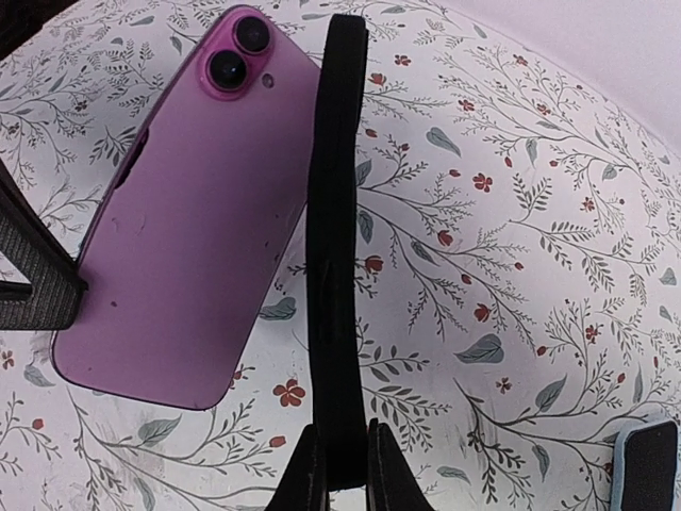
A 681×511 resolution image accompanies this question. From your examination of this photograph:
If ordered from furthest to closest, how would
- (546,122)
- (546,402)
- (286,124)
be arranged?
(546,122)
(546,402)
(286,124)

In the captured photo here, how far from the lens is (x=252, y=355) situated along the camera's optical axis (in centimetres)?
20.0

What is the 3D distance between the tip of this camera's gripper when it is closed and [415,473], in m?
0.12

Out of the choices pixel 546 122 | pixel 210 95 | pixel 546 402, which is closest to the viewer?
pixel 210 95

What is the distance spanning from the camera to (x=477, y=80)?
0.30 meters

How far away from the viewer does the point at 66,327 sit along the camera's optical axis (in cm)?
8.4

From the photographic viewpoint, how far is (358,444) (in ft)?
0.25

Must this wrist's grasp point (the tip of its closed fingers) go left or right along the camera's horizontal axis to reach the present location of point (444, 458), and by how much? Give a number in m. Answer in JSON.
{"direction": "right", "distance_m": 0.059}

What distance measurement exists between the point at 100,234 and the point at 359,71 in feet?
0.29

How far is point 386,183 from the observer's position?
249mm

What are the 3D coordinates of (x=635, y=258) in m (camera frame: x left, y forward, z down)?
(-0.260, 0.249, 0.004)

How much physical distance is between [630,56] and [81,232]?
22.54 inches

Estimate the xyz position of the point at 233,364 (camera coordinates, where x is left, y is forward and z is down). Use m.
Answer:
(0.042, 0.131, 0.043)

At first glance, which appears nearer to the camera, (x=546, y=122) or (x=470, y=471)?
(x=470, y=471)

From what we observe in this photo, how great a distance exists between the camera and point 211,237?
4.55 inches

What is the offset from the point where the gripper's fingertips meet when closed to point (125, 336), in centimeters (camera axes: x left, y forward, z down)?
(7.1, 0.6, -2.6)

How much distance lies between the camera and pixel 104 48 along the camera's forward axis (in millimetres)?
290

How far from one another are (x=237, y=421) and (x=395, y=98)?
264mm

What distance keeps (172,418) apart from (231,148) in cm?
16.0

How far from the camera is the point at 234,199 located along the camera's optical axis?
0.12 meters

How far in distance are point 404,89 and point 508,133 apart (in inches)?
3.82

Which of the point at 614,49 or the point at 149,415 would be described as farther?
the point at 614,49

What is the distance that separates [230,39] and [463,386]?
0.21 m

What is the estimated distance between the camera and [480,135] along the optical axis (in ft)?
0.90

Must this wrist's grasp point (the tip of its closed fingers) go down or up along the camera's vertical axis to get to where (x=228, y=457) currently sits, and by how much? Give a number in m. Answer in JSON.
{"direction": "down", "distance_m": 0.063}

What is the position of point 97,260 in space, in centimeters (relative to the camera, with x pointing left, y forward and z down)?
(7.3, 9.1, 0.2)

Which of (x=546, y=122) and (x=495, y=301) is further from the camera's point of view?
(x=546, y=122)
